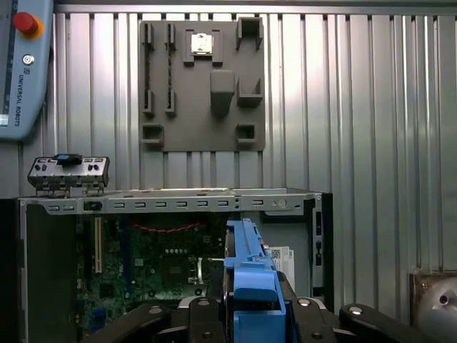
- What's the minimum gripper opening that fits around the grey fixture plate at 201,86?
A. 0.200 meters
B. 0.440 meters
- A. 0.200 meters
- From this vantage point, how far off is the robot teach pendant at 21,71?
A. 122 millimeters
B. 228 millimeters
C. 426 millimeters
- C. 426 millimeters
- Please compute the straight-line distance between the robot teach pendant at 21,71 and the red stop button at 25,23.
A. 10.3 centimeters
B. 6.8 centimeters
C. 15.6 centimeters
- B. 6.8 centimeters
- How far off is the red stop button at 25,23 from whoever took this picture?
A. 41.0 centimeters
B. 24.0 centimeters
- A. 41.0 centimeters
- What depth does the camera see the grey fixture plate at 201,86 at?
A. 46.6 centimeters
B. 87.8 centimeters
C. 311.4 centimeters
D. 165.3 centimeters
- A. 46.6 centimeters
